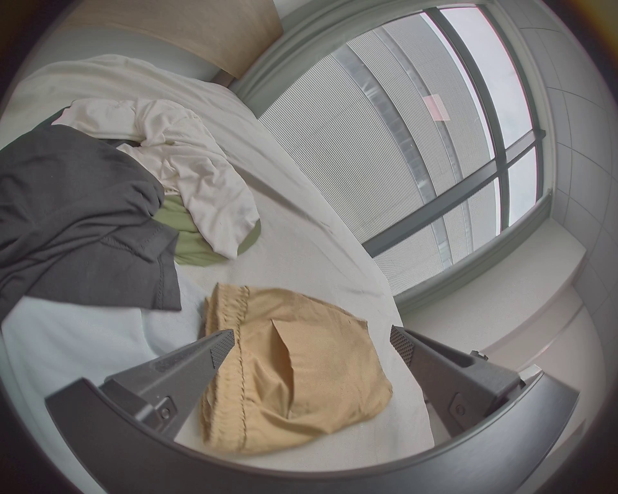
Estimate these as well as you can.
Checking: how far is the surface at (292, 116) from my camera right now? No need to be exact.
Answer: 89 centimetres
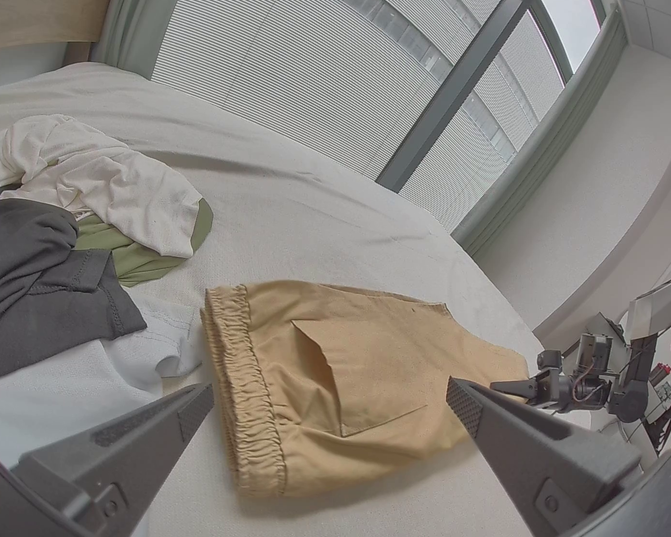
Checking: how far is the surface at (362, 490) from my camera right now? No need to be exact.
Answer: 17 centimetres
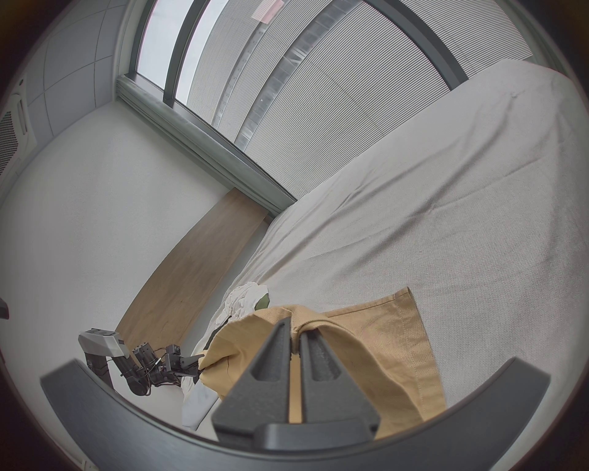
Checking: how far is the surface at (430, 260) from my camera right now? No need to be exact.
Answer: 18 centimetres
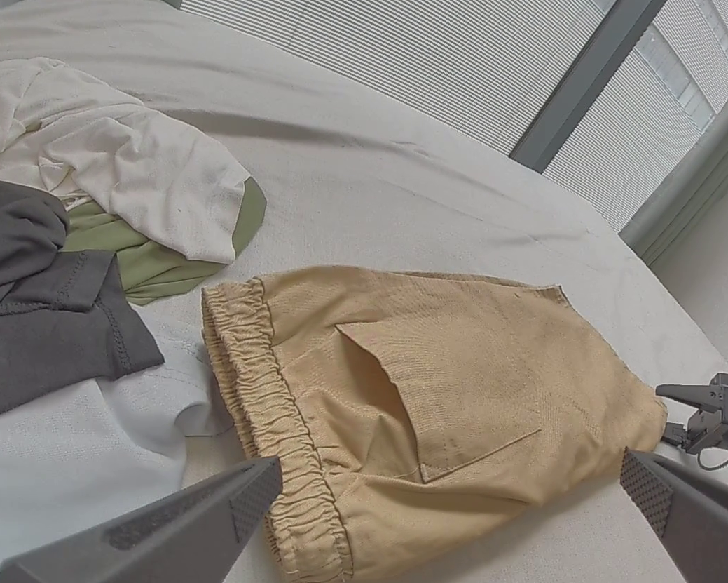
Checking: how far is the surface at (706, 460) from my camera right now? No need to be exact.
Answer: 33 centimetres
